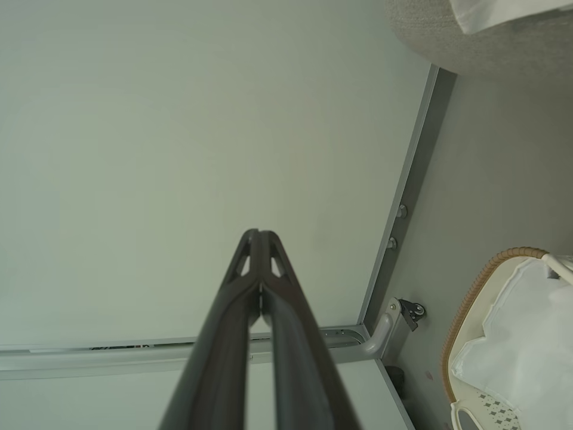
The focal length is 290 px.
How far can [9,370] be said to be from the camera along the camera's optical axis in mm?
640

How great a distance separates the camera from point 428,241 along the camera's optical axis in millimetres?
750

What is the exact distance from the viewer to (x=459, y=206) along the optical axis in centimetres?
64.9

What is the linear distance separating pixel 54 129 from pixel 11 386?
0.639m

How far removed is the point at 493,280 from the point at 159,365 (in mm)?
747

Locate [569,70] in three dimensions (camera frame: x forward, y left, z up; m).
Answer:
(0.176, -0.161, 0.082)

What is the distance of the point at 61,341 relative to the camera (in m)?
0.765

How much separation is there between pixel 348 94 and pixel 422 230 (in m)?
0.387

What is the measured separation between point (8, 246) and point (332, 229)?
30.75 inches

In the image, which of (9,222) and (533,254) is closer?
(533,254)

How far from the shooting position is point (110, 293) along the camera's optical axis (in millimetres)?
718

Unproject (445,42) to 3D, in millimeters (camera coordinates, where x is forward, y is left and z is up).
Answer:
(251, -130, 142)

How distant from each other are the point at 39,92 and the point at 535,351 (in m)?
0.904

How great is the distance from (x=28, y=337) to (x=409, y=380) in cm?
107.4

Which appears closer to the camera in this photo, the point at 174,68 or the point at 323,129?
the point at 174,68

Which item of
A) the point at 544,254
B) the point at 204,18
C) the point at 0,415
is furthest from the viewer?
the point at 0,415

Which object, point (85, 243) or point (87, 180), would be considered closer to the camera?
point (87, 180)

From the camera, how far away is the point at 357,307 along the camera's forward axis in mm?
924

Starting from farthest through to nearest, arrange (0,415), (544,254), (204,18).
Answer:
(0,415), (204,18), (544,254)

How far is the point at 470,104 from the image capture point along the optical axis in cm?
61.4

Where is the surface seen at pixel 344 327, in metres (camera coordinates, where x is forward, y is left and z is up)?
(0.957, -0.182, -0.358)

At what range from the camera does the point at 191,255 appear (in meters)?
0.719

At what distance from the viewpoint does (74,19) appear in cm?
44.3
